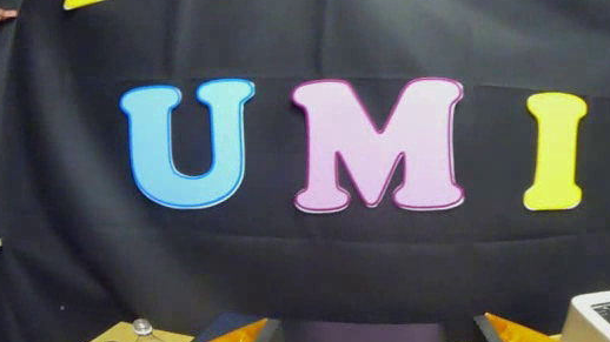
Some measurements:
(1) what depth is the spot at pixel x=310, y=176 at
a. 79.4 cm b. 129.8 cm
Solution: a
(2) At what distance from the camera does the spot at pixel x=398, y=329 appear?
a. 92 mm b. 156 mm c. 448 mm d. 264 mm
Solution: c
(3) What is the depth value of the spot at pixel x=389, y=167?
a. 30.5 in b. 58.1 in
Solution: a
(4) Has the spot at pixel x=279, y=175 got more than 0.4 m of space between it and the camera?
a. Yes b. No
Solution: a
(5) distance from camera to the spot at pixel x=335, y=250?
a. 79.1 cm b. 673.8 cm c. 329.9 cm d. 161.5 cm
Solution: a
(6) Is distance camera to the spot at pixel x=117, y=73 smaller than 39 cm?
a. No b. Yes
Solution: a
